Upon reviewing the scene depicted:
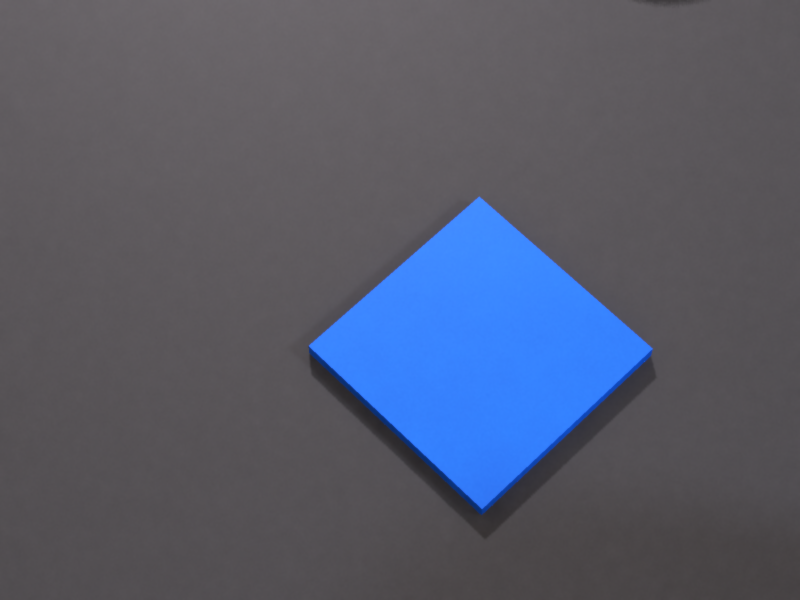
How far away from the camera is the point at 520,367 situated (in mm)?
473

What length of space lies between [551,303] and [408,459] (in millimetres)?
48

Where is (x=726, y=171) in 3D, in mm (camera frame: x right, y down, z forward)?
(76, -30, 500)

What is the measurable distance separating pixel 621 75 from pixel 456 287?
0.233 ft

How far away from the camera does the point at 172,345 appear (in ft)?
1.574

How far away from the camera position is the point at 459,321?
0.478 m

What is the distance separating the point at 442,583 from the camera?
0.455 meters

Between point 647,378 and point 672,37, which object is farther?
point 672,37

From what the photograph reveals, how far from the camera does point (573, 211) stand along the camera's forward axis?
19.49 inches

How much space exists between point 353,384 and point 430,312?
25 millimetres

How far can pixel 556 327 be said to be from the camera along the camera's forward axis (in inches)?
18.81

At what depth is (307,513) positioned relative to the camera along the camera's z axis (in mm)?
462

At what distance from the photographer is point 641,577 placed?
0.456 m

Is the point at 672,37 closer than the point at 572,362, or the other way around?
the point at 572,362

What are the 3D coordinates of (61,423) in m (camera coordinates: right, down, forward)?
(-0.075, 0.027, 0.471)

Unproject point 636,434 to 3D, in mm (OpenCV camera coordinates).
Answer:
(52, 30, 470)

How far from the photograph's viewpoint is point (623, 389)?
18.71 inches

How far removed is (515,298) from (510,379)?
2.0cm

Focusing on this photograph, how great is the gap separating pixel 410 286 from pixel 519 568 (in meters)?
0.069
